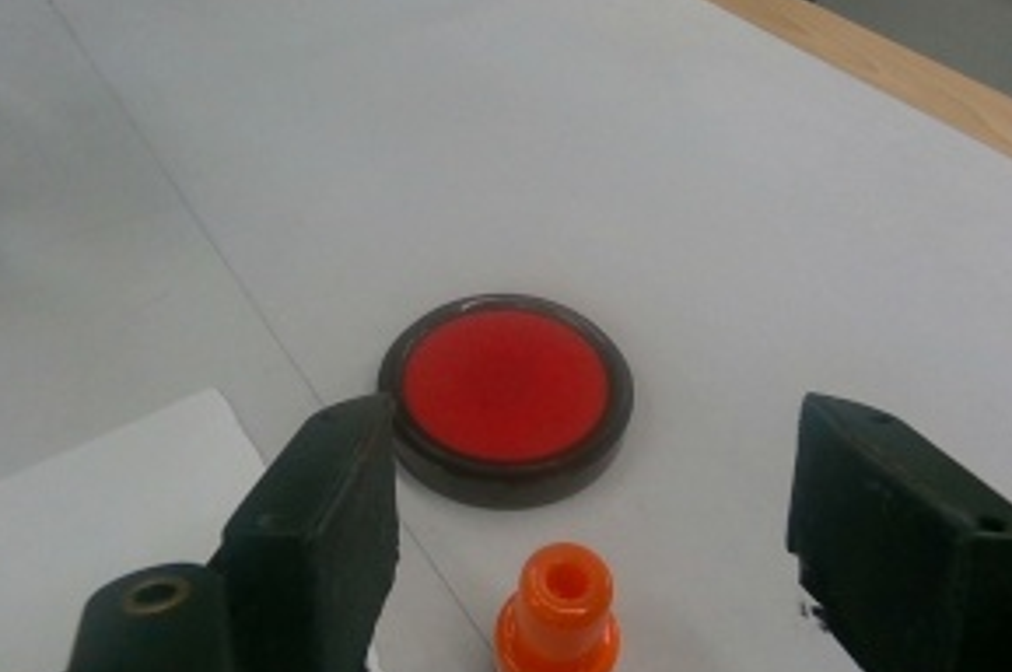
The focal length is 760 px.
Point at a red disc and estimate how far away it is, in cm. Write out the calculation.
Position in the image: (506, 383)
Edges: (404, 385), (607, 385)
Size in pixels = 607 - 404 = 203 px
True size ≈ 5.5 cm
Distance = focal length · true size / size in pixels = 760 · 5.5 / 203 = 20.6 cm
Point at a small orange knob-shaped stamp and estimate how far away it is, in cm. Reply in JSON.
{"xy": [558, 642], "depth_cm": 14.4}
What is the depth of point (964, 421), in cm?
22.1
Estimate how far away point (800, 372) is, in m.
0.232
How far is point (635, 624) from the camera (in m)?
0.177
